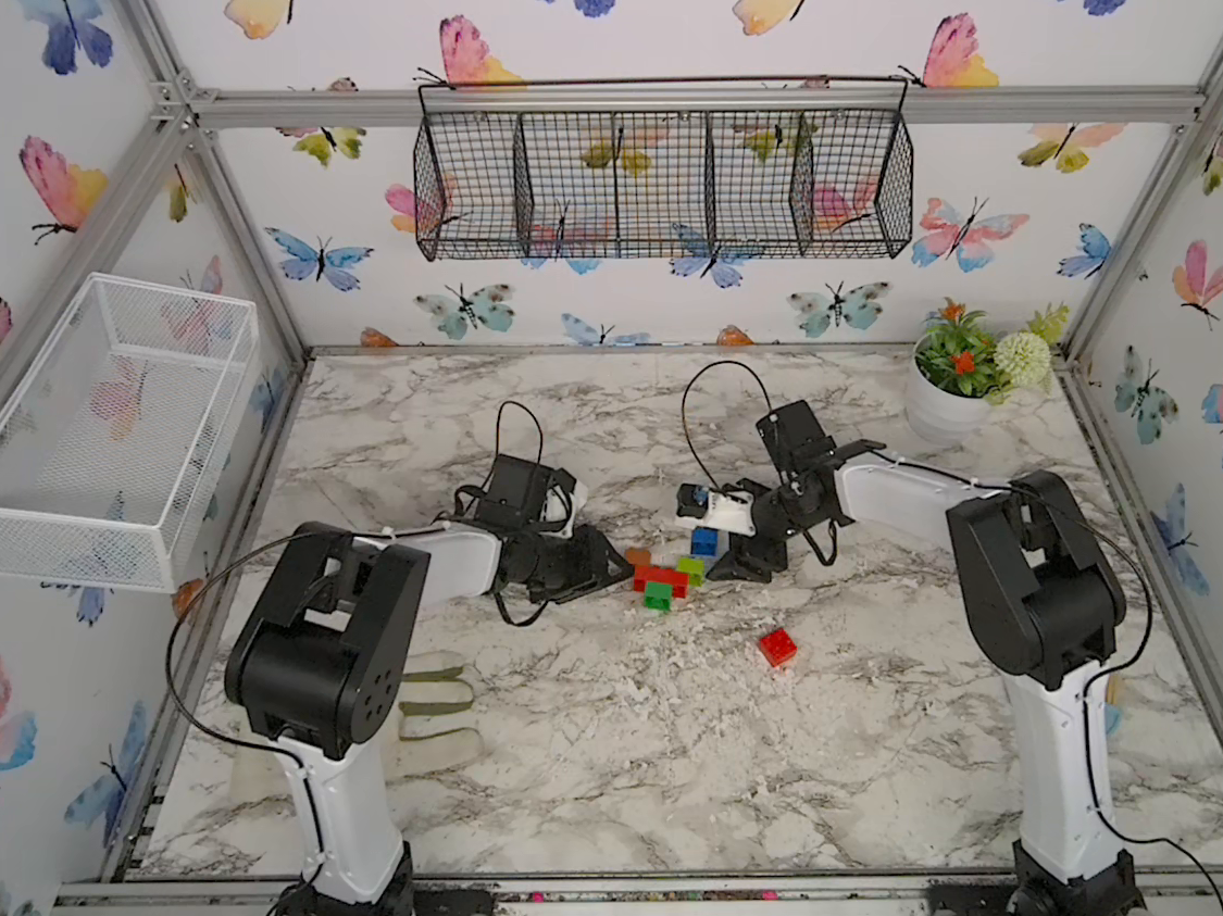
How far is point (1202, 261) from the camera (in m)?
0.990
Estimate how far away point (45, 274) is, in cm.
75.2
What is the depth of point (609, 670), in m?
0.920
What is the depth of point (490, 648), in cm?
93.6
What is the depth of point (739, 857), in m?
0.802
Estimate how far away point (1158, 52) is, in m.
0.935
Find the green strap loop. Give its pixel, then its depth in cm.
(427, 706), 89.0 cm
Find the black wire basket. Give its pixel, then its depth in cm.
(539, 168), 100.2 cm
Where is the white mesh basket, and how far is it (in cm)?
(119, 433), 88.0 cm
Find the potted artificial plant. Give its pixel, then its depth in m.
(962, 365), 1.003 m
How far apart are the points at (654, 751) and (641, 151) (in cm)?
68.2
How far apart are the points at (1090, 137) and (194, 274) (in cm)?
112.4
